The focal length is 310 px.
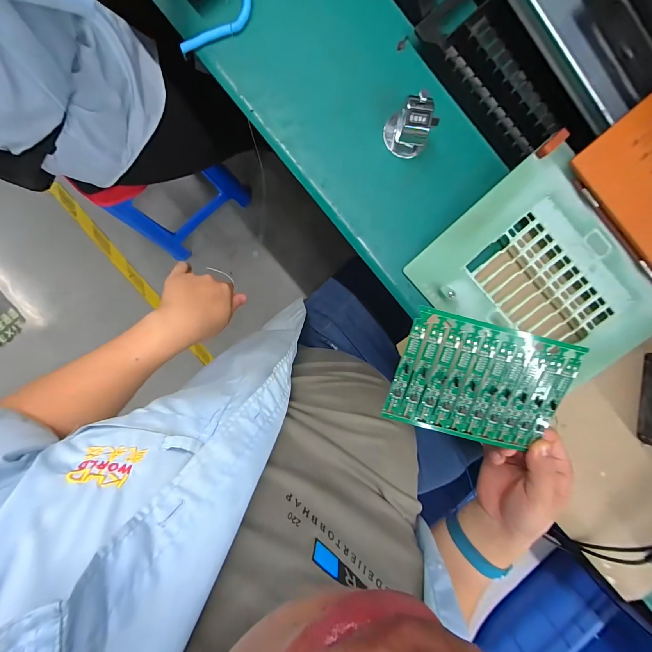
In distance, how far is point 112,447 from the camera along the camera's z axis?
20.7 centimetres

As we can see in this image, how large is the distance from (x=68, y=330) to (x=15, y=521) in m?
1.391

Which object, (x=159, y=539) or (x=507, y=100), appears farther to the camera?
(x=507, y=100)

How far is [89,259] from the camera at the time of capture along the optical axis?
48.80 inches

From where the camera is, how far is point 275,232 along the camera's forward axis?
1008 mm

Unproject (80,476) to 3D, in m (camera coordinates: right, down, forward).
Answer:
(-0.148, 0.091, 0.186)

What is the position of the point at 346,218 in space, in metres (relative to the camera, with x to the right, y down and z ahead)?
(0.025, -0.134, 0.382)

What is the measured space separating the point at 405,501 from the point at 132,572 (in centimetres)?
28.4

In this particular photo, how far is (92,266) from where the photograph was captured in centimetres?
125.0

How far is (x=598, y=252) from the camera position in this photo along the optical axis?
0.358 metres

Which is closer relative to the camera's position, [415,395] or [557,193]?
[415,395]

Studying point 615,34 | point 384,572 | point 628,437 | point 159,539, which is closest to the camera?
point 159,539

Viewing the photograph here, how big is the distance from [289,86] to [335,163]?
4.19 inches

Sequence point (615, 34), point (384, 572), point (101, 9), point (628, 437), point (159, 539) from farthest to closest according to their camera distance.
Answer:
point (101, 9), point (628, 437), point (615, 34), point (384, 572), point (159, 539)

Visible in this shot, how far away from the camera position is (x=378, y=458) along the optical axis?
345 mm

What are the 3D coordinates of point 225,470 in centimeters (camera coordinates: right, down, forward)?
(-6.8, 9.8, 20.7)

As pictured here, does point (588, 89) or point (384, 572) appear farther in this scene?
point (588, 89)

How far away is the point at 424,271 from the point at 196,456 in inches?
12.29

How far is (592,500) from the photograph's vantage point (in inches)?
16.55

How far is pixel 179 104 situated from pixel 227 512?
2.170ft

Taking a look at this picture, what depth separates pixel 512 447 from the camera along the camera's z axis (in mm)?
319

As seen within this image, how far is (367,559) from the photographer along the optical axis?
0.838 ft

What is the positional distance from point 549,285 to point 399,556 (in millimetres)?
345
